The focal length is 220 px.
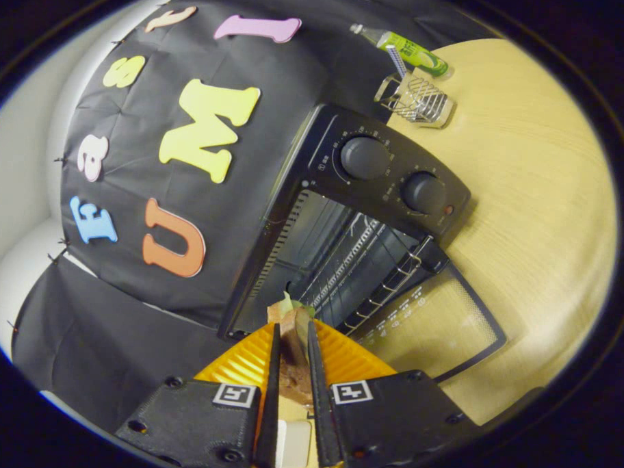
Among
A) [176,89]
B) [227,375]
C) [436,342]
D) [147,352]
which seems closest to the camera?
[227,375]

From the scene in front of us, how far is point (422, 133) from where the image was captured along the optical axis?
1.106ft

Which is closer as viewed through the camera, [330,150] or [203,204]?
[330,150]

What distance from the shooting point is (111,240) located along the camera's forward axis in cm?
71.2

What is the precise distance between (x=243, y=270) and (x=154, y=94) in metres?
0.889

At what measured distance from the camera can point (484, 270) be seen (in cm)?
16.4

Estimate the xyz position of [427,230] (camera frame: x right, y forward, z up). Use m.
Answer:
(0.101, 0.179, 0.004)

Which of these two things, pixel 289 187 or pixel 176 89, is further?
pixel 176 89

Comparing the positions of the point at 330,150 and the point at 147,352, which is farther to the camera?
the point at 147,352

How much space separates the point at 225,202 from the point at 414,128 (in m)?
0.556

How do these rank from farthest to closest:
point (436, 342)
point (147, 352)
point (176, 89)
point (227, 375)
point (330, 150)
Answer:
point (147, 352) > point (176, 89) > point (436, 342) > point (330, 150) > point (227, 375)

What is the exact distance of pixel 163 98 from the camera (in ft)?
1.714

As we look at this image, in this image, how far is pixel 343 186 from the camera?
0.152 m

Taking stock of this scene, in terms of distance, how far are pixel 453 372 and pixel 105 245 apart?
1.251 m

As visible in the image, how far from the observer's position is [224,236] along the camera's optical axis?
0.679 metres

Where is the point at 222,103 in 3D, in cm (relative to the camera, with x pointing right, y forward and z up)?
(-25.9, 52.7, 45.6)

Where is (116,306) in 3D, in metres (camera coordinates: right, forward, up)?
(-0.896, 0.688, -0.380)

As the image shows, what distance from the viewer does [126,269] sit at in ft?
2.446

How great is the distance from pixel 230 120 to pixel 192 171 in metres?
0.218

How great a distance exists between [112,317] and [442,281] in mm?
1193

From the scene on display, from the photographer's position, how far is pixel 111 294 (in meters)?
0.706

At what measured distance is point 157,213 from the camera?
2.188 ft

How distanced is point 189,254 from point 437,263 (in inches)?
30.33
